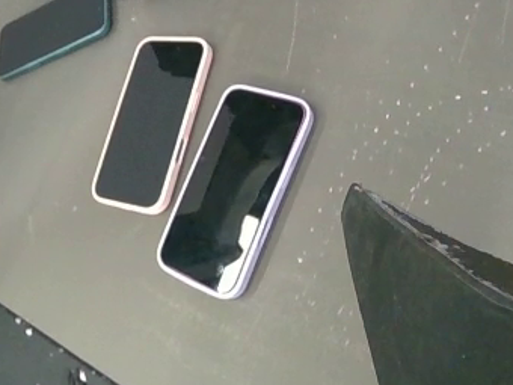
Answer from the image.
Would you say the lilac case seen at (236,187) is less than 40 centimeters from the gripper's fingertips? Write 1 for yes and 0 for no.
1

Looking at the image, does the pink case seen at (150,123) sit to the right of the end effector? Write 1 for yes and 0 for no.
0

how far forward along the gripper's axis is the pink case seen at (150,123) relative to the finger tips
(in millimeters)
234 millimeters

